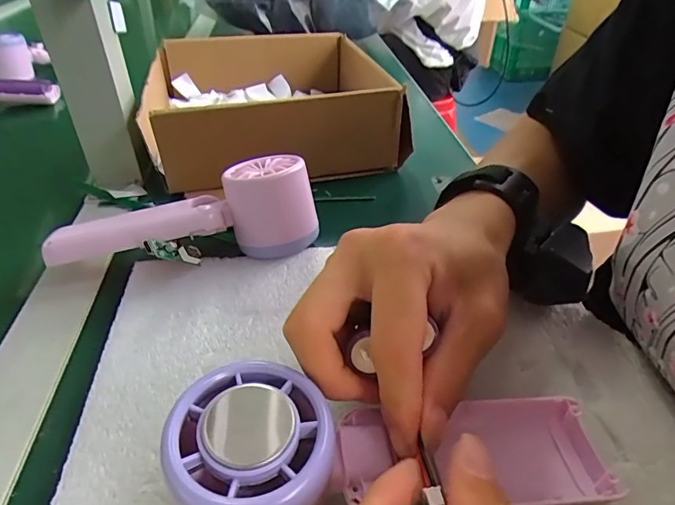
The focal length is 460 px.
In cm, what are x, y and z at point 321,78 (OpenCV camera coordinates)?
(-2.0, -21.1, 56.4)

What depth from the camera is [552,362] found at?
0.24 meters

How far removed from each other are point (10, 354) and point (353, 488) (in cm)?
20.3

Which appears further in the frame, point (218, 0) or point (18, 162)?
point (218, 0)

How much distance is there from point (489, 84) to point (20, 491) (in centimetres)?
276.1

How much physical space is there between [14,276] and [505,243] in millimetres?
852

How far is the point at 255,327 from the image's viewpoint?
259 mm

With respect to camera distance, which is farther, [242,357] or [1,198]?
[1,198]

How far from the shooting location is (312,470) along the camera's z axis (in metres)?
0.14

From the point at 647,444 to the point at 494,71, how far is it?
2.75 metres

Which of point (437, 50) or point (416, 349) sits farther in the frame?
point (437, 50)

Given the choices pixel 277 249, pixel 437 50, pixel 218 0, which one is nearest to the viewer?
pixel 277 249

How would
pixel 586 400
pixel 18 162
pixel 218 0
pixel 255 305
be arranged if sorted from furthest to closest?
1. pixel 218 0
2. pixel 18 162
3. pixel 255 305
4. pixel 586 400

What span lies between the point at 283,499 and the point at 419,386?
0.188 feet

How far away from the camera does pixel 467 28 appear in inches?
49.80

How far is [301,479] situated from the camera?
0.468ft

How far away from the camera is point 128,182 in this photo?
1.300 ft

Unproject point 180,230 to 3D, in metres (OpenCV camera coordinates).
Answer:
(-0.097, -0.014, 0.287)

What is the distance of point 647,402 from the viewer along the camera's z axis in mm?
222

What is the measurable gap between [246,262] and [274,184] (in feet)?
0.18

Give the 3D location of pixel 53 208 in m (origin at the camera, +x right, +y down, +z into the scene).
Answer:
(-0.432, -0.067, 0.706)

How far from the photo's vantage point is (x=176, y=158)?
384mm

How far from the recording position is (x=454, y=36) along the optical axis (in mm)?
1293
